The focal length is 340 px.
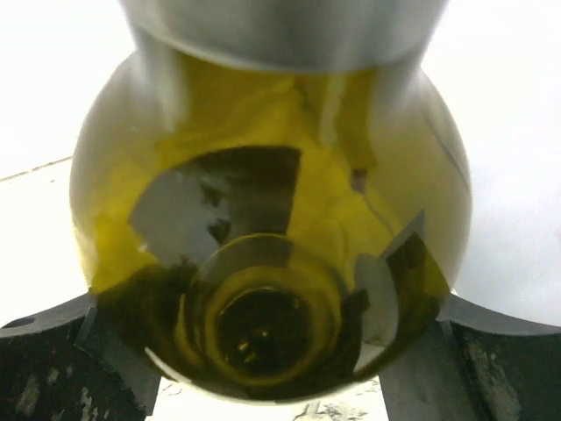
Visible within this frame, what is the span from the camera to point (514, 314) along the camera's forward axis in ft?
0.798

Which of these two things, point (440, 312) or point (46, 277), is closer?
point (440, 312)

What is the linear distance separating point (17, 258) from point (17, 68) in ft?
0.427

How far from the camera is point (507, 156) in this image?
0.209m

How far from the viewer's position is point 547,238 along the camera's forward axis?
0.694 ft

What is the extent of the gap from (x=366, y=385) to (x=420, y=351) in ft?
0.537

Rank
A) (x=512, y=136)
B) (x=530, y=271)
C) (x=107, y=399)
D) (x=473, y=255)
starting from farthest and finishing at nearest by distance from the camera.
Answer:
(x=473, y=255) → (x=530, y=271) → (x=512, y=136) → (x=107, y=399)

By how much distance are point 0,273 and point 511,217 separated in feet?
1.147

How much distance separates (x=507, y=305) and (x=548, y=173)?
0.102 m

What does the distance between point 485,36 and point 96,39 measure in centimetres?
24.6

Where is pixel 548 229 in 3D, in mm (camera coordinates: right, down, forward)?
(164, 10, 209)

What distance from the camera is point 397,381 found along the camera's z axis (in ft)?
0.317

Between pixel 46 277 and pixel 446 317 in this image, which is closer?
pixel 446 317

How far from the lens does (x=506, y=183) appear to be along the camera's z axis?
21.6 cm

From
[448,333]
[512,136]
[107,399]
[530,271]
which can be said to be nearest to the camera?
[448,333]

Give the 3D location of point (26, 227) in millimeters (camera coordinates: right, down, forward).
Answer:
(-191, 11, 253)

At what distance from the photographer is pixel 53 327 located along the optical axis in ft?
0.230

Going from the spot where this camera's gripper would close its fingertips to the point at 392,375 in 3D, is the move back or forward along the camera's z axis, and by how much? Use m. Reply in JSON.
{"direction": "back", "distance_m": 0.048}

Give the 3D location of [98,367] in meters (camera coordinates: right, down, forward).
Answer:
(-0.044, 0.037, 0.082)

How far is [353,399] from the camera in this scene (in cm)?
21.7

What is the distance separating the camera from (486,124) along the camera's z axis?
0.694ft

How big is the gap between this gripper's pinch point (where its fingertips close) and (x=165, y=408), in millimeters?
135

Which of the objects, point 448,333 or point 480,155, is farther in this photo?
point 480,155

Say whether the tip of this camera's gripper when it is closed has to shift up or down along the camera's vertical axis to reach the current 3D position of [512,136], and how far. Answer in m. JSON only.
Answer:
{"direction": "up", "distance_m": 0.065}

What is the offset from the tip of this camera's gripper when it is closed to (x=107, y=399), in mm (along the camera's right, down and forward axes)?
(-38, 27, -64)

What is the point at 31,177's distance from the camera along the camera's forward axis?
0.886ft
